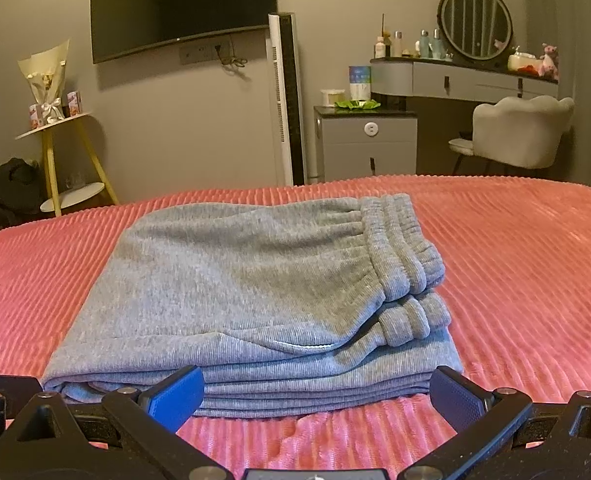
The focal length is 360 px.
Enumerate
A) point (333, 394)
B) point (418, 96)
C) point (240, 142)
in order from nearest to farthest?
point (333, 394) < point (418, 96) < point (240, 142)

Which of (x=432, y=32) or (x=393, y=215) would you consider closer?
(x=393, y=215)

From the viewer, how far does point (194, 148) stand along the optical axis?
1918 millimetres

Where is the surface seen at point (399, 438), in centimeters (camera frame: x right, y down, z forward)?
(7.1, 13.5, 21.1)

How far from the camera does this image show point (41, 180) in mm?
1697

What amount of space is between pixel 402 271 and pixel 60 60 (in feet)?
6.628

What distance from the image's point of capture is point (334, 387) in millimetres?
235

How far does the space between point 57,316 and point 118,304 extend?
122mm

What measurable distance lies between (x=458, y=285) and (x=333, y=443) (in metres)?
0.226

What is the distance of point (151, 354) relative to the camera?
0.805ft

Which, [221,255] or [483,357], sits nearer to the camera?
[483,357]

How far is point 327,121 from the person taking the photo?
4.984 feet

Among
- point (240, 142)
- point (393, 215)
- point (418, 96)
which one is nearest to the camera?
point (393, 215)

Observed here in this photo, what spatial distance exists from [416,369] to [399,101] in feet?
5.212

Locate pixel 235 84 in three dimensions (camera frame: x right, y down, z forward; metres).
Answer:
(-0.324, -0.840, 1.796)

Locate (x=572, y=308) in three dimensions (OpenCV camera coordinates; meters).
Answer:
(0.298, 0.066, 0.298)

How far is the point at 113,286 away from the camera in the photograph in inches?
12.80

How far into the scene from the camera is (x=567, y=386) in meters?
0.210

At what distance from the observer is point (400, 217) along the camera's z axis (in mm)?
347

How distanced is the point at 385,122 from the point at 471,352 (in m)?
1.421

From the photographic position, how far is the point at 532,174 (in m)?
1.422

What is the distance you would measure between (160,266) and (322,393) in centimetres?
21.0

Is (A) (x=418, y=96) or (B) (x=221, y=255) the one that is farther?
(A) (x=418, y=96)
